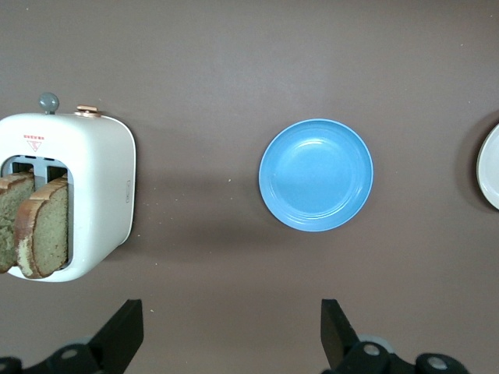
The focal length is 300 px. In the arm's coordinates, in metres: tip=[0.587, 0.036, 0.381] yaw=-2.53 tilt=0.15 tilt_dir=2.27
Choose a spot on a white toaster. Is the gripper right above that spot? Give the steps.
White toaster: at (101, 195)
Where the gripper would land: (243, 173)
Gap right in the picture ≈ -0.189 m
Gap up in the picture ≈ 0.001 m
Picture right, in the arm's axes = (cos(yaw), sin(yaw)) = (cos(-2.53), sin(-2.53)) = (-0.819, -0.574)
Picture up, in the arm's axes = (-sin(yaw), cos(yaw)) = (0.574, -0.819)
Move = gap right * picture right + gap up * picture up = -0.189 * (-0.819, -0.574) + 0.001 * (0.574, -0.819) = (0.155, 0.108) m
Goal = tip + move = (0.587, 0.036) + (0.155, 0.108) = (0.742, 0.144) m
Distance to move = sqrt(0.155^2 + 0.108^2) = 0.189 m
Lined up (within 0.02 m)? 0.189 >= 0.02, so no
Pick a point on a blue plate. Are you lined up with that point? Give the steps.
Blue plate: at (315, 175)
Where the gripper would land: (243, 173)
Gap right in the picture ≈ 0.129 m
Gap up in the picture ≈ -0.005 m
Picture right, in the arm's axes = (cos(yaw), sin(yaw)) = (cos(-2.53), sin(-2.53)) = (-0.819, -0.574)
Picture up, in the arm's axes = (-sin(yaw), cos(yaw)) = (0.574, -0.819)
Move = gap right * picture right + gap up * picture up = 0.129 * (-0.819, -0.574) + (-0.005) * (0.574, -0.819) = (-0.109, -0.070) m
Goal = tip + move = (0.587, 0.036) + (-0.109, -0.070) = (0.478, -0.034) m
Distance to move = sqrt((-0.109)^2 + (-0.070)^2) = 0.130 m
Lined up (within 0.02 m)? 0.130 >= 0.02, so no
